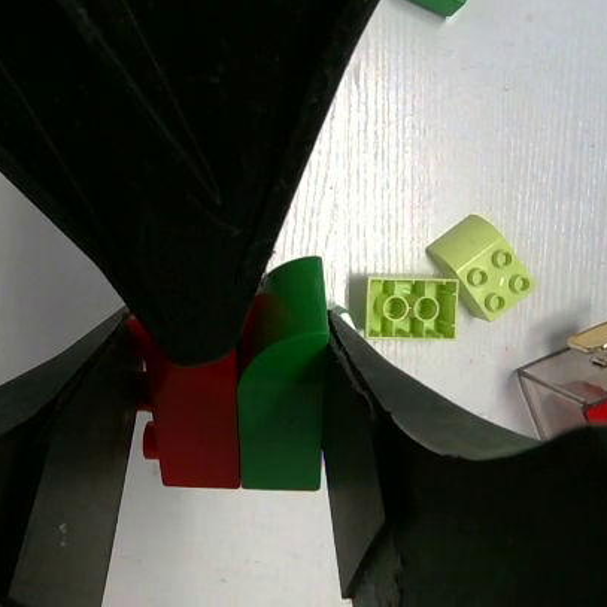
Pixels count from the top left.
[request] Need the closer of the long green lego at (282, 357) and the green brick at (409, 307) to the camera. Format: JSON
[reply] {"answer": "long green lego"}
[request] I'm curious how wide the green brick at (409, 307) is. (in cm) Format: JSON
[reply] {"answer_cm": 3.2}
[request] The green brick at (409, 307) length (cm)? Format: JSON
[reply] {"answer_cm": 4.5}
